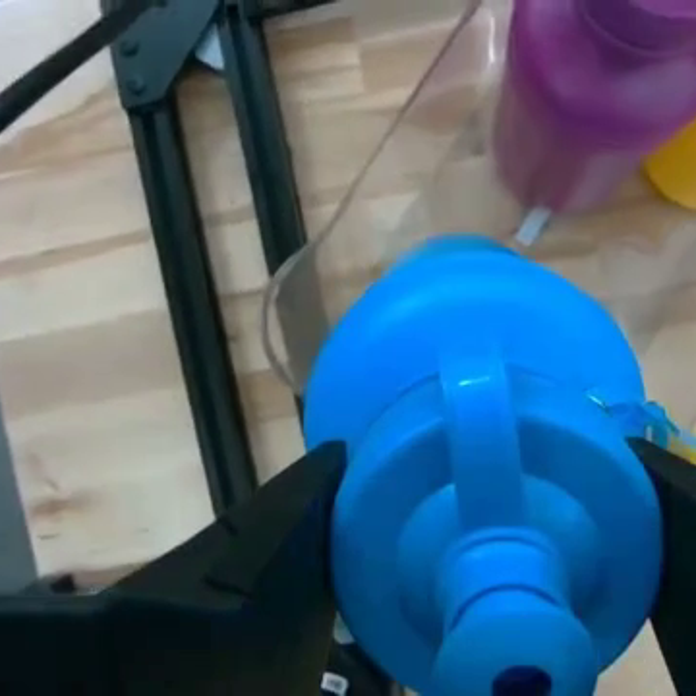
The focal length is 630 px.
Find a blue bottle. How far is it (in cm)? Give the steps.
Position in the image: (476, 395)
Edge pixels: (342, 487), (631, 451)
Size in pixels = √((631 - 342)² + (487 - 451)²) = 291 px
Real size ≈ 3.9 cm
Distance from the camera = focal length · real size / size in pixels = 630 · 3.9 / 291 = 8.4 cm
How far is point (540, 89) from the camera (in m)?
0.202
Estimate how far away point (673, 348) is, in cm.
33.4
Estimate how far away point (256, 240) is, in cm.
34.0
